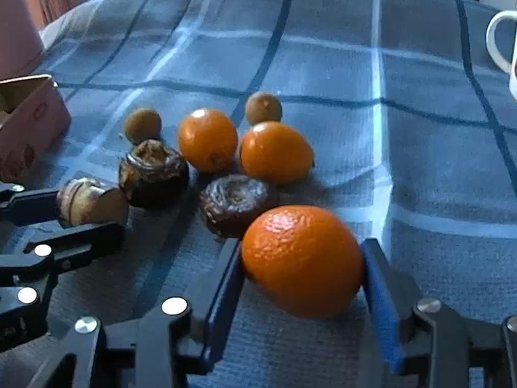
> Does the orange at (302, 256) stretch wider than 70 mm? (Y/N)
N
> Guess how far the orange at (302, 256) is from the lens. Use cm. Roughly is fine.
10 cm
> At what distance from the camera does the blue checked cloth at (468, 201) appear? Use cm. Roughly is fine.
17 cm
